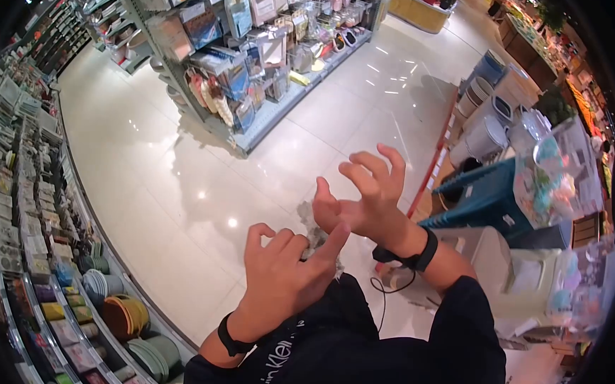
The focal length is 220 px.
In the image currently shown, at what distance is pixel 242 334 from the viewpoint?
223 millimetres

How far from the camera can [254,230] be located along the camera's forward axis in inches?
9.36

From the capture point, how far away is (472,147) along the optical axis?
1.282m

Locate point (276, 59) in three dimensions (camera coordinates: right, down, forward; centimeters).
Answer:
(-17.8, -80.8, 115.1)

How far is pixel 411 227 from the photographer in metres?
0.272

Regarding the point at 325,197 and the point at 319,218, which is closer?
the point at 319,218

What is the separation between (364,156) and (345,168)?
0.111 ft

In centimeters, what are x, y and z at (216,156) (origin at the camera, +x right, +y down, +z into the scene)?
(-74.3, -29.6, 166.6)

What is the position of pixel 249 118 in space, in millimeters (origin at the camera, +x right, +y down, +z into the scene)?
(-387, -499, 1383)

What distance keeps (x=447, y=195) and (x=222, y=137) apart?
169.8 centimetres

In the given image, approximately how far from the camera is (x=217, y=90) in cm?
101.5

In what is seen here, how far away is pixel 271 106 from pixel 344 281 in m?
1.317

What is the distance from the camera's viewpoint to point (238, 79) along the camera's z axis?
1016 millimetres

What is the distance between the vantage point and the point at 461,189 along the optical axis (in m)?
1.072

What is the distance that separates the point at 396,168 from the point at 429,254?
0.151m

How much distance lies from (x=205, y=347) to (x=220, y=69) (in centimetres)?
102.8

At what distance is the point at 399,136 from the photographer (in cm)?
580.6

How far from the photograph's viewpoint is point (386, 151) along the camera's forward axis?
0.722ft

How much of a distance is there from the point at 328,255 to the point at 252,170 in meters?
1.666
